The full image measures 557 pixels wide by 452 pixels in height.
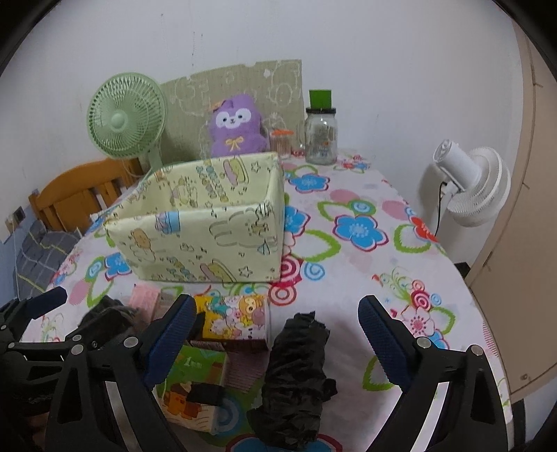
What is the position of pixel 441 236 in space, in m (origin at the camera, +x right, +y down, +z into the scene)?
(0.798, -0.007, 0.815)

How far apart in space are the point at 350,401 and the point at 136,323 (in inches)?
7.60

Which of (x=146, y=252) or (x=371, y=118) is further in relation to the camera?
(x=371, y=118)

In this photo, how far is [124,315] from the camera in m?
0.13

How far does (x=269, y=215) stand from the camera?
17.3cm

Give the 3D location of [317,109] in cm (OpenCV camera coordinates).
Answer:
(9.0, -28.7, 40.7)

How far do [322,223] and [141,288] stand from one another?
25.3cm

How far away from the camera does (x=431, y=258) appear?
0.23 m

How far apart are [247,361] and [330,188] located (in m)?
0.33

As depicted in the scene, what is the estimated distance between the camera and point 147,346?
6.1 cm

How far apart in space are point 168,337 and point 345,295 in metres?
0.18

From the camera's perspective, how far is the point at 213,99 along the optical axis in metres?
0.49

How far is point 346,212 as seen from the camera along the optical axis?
1.059 ft

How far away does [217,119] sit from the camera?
0.47 meters

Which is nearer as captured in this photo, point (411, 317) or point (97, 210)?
point (411, 317)

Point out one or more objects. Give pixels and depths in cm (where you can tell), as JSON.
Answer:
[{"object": "beige cabinet panel", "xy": [522, 209]}, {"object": "table", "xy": [365, 278], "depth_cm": 22.1}, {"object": "white circulator fan", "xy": [470, 184]}]

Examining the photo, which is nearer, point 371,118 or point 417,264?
point 417,264

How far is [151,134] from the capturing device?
37.9 centimetres
